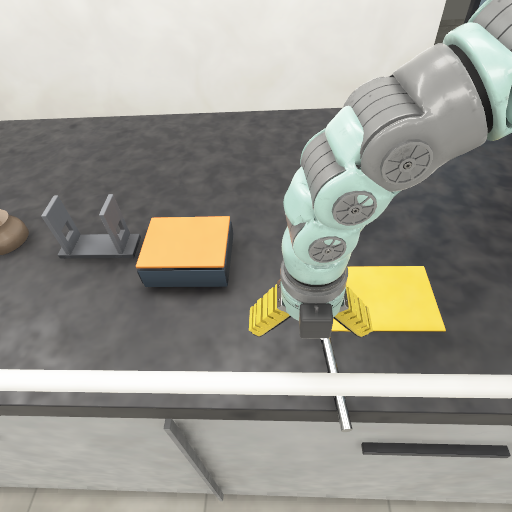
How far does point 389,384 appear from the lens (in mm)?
428

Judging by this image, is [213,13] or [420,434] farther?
[213,13]

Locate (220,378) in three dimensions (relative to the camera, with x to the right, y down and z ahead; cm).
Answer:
(-4.2, 14.6, 44.3)

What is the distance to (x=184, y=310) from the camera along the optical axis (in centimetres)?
67.0

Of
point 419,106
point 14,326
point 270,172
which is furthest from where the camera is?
point 270,172

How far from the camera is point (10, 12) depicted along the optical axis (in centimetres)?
209.4

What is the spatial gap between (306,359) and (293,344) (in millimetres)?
33

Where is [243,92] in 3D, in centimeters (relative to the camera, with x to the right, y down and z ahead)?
(-8.0, -105.1, 238.6)

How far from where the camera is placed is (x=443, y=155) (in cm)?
24.9

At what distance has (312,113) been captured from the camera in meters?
1.112

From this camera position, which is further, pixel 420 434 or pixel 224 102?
pixel 224 102

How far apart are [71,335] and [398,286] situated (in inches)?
23.12

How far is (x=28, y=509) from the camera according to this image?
1.254 m

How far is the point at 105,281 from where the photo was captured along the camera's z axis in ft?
2.383

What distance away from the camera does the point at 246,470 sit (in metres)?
0.975

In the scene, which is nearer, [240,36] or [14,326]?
[14,326]

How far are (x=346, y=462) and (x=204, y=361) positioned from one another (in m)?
0.511

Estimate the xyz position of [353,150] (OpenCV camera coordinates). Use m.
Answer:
(0.067, -0.072, 0.254)

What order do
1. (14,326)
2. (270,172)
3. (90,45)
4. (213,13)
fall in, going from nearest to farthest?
(14,326) → (270,172) → (213,13) → (90,45)

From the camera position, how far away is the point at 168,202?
87.5 cm

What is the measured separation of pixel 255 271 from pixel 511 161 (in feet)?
2.288

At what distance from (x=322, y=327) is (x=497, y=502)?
1288 millimetres

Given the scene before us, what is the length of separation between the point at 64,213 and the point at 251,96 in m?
1.946
